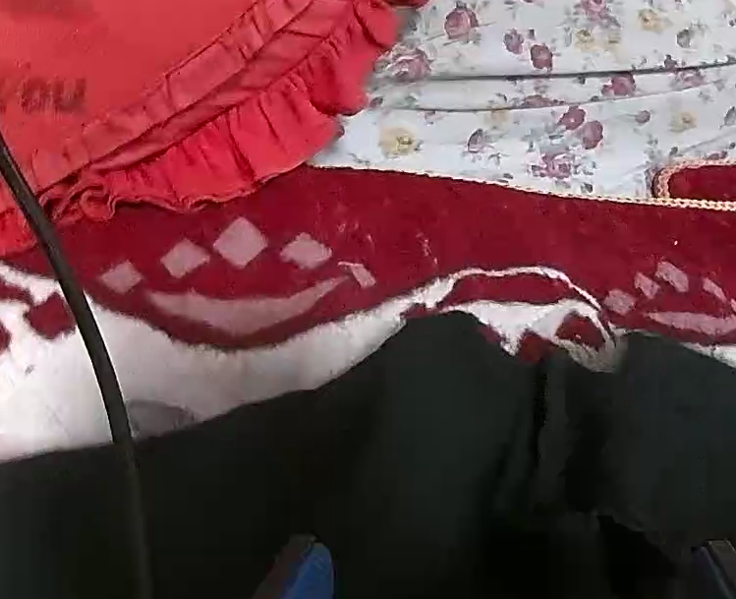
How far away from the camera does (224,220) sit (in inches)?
11.21

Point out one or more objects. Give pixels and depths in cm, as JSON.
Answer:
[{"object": "black pants", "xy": [499, 548], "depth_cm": 17.7}]

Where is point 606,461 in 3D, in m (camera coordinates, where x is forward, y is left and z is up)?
(0.199, -0.085, -0.057)

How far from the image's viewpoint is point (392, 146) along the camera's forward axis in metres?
0.428

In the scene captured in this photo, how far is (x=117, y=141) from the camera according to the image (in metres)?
0.264

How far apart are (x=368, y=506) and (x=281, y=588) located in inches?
3.32

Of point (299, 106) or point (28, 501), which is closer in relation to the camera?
point (28, 501)

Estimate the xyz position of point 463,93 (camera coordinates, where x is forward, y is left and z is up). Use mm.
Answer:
(423, -63, 151)

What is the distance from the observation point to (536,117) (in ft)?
1.476

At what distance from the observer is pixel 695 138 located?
1.628 feet

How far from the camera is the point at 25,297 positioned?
22.3 cm

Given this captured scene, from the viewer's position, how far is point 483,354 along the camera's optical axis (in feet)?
0.710

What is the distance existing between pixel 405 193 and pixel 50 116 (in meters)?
0.199

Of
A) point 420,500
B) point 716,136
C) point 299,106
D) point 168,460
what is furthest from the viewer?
point 716,136

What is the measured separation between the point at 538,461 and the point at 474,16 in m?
0.328

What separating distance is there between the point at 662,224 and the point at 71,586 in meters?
0.418

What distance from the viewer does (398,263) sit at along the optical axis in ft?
0.969

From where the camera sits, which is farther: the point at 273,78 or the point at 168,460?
the point at 273,78
